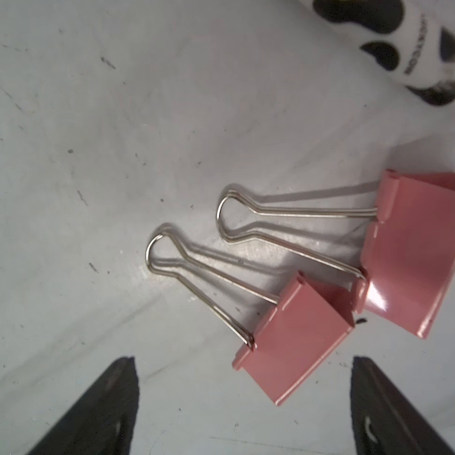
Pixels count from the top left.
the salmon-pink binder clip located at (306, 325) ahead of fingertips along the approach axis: 0.8 inches
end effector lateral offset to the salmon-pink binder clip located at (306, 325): right 0.9 inches
